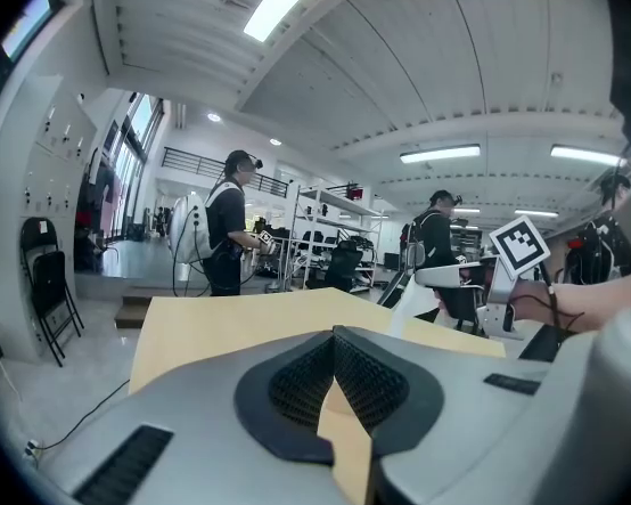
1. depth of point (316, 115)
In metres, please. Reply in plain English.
It's about 2.03 metres away.
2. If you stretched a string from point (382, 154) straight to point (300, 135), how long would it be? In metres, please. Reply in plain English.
Approximately 1.50 metres.
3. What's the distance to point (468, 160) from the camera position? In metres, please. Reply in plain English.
Close to 2.07 metres.
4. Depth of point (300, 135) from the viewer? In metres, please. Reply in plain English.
The camera is 2.49 metres from point (300, 135).
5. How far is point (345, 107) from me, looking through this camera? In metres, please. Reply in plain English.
Close to 1.78 metres.
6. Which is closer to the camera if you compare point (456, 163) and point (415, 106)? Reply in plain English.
I'd say point (415, 106).
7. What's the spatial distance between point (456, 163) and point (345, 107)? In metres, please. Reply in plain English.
Straight line: 2.23 metres.
